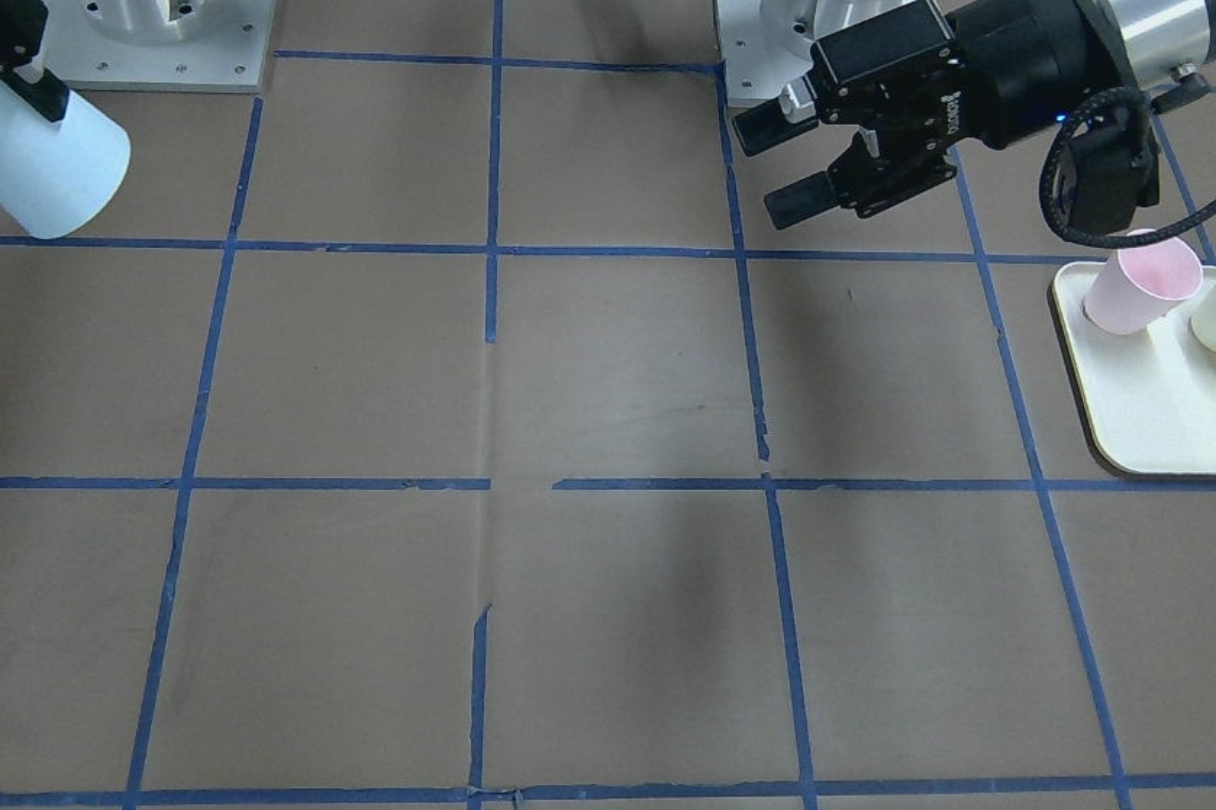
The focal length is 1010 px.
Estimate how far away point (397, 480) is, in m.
0.853
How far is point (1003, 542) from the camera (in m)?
0.849
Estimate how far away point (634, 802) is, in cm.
73.7
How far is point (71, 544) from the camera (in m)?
0.809
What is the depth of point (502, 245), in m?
0.973
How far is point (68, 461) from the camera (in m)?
0.844
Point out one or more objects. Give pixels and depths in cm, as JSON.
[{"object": "white plastic tray", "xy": [1158, 403], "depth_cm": 91.7}]
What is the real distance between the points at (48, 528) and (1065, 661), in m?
0.824
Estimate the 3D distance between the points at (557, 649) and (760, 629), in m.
0.162
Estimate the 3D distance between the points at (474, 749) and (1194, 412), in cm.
69.7
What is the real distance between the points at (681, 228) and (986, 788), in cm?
54.1
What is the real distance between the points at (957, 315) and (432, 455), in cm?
50.8
